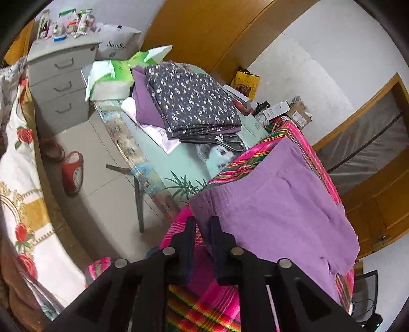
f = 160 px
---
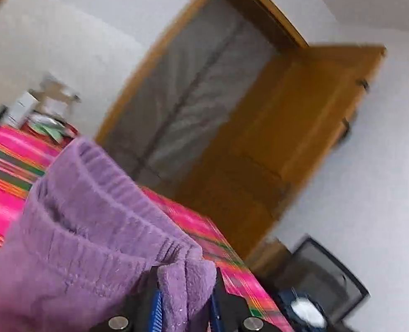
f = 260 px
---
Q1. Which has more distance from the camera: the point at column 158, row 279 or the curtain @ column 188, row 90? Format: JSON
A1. {"answer": "curtain @ column 188, row 90"}

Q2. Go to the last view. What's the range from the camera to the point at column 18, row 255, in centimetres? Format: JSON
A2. {"answer_cm": 10}

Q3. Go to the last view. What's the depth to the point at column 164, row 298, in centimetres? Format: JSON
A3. {"answer_cm": 9}

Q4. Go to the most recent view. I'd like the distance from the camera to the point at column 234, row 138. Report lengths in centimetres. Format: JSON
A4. {"answer_cm": 181}

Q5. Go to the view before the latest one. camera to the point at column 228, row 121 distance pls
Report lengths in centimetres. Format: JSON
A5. {"answer_cm": 38}

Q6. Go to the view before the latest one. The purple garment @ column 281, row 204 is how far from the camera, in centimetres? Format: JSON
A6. {"answer_cm": 20}

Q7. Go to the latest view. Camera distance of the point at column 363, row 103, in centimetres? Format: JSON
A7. {"answer_cm": 135}

